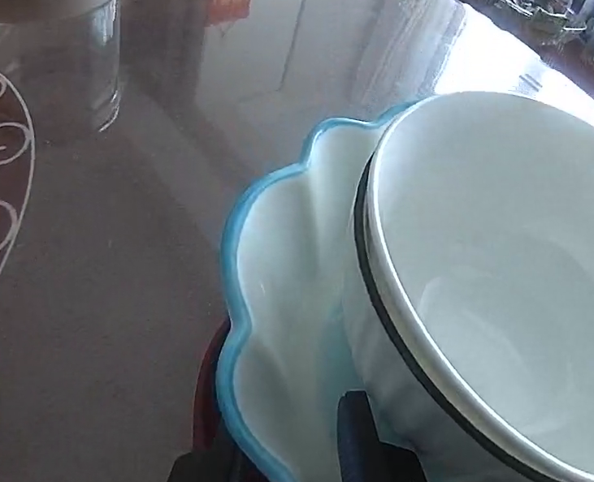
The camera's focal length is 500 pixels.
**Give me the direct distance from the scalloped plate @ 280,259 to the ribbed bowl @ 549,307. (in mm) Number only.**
78

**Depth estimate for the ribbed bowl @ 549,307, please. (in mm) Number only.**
130

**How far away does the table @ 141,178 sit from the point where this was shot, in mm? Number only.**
237

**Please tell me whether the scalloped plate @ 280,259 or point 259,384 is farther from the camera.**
scalloped plate @ 280,259

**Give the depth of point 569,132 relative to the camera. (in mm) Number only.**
137

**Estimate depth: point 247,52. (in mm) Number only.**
333

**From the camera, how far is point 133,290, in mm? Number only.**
198

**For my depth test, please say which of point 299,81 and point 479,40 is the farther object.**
point 479,40

